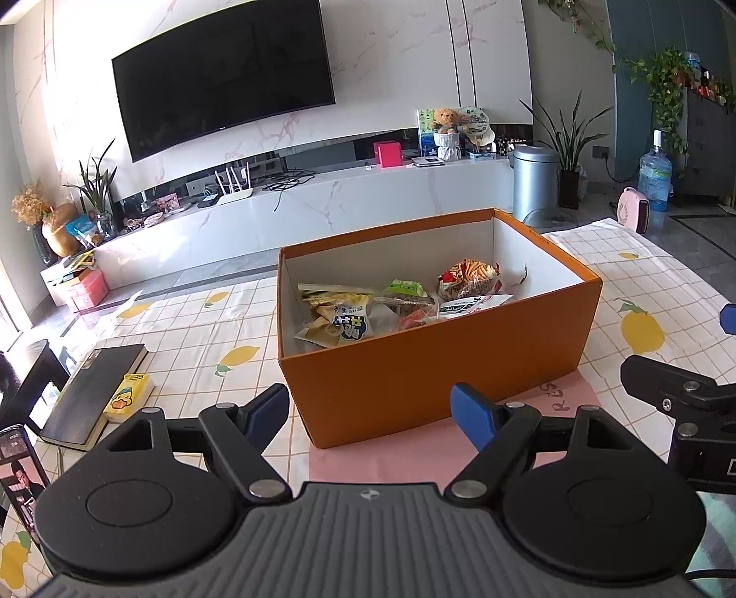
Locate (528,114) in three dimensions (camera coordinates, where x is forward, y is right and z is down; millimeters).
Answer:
(1657, 950, -1157)

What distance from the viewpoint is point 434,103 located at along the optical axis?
5.270ft

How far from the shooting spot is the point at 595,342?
34.4 cm

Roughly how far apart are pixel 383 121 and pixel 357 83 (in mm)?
257

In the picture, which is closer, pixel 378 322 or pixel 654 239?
pixel 378 322

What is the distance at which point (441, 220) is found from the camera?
1.364 feet

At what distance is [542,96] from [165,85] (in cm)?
214.4

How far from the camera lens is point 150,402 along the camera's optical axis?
0.357 metres

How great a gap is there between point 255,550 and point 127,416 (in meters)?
0.397

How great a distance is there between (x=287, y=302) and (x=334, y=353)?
0.134m

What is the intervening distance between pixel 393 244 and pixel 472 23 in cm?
181.2

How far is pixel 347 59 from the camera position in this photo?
1.423 metres

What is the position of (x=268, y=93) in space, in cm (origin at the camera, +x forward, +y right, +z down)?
(139.9, -50.3, -105.5)

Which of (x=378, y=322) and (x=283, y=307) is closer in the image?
(x=283, y=307)

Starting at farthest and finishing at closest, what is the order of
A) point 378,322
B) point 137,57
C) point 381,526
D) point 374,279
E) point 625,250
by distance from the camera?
point 137,57 → point 625,250 → point 374,279 → point 378,322 → point 381,526

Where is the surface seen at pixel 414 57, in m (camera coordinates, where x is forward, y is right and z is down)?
(1.445, 0.234, -1.319)

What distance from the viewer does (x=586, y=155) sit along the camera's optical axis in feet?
5.980

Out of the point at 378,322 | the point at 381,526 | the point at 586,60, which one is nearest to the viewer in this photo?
the point at 381,526

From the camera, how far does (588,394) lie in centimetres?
28.7

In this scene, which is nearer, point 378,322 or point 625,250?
point 378,322

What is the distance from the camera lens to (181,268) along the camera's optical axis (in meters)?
1.697

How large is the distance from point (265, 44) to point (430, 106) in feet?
3.075

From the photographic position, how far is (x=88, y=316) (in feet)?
4.837
